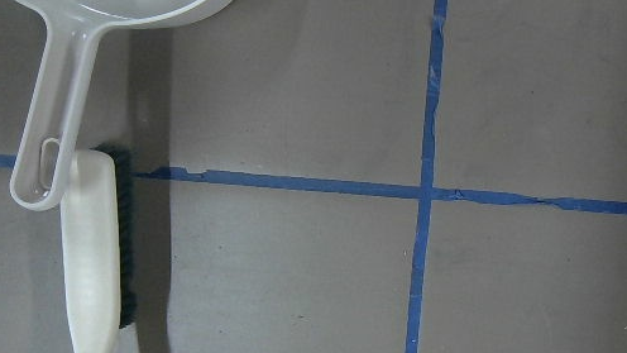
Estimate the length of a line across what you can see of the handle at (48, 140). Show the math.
Real size ≈ 13.1 cm
Edge pixels: (34, 208), (74, 20)
Size in the image = sqrt((74 - 34)^2 + (208 - 20)^2) = 192 px
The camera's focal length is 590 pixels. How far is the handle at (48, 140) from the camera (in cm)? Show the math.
Depth = focal length * real size / size in the image = 590 * 13.1 / 192 = 40.3 cm
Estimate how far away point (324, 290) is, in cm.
48.4
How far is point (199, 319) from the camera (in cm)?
48.5
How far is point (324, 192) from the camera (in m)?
0.471
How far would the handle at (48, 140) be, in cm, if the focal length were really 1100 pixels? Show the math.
Depth = focal length * real size / size in the image = 1100 * 13.1 / 192 = 75.1 cm
